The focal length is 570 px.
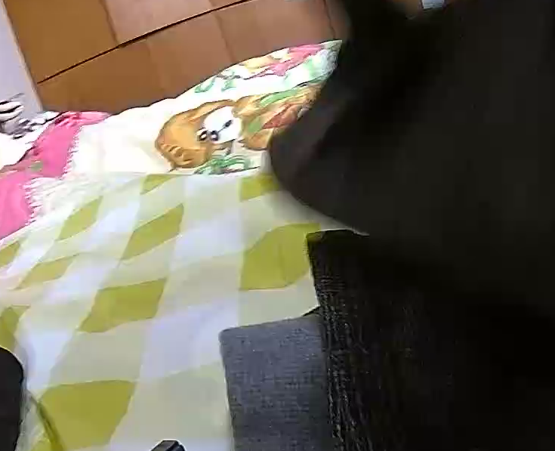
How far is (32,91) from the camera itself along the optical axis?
2.204 m

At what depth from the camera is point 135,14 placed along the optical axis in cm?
211.9

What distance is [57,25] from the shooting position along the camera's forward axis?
6.993 feet

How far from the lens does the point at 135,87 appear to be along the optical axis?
222.2 cm

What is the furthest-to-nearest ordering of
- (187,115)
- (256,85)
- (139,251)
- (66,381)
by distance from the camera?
(256,85) → (187,115) → (139,251) → (66,381)

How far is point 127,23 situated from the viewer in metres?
2.133

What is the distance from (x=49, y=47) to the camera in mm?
2164

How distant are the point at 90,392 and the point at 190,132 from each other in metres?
0.557

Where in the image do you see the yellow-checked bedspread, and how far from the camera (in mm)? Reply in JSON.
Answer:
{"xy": [140, 281], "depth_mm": 377}

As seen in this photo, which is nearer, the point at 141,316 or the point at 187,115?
the point at 141,316

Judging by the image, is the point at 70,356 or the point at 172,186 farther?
the point at 172,186

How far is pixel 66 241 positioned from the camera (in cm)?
52.5

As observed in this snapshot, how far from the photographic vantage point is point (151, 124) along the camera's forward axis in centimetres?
88.5

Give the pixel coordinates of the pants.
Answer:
(397, 402)

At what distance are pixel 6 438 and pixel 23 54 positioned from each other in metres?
2.305

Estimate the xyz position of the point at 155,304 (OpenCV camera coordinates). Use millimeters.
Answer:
(-74, 46, 338)

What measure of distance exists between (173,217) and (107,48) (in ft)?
6.398

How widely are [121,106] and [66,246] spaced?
73.33 inches

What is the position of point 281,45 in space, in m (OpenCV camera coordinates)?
(0.005, -0.713, 2.171)
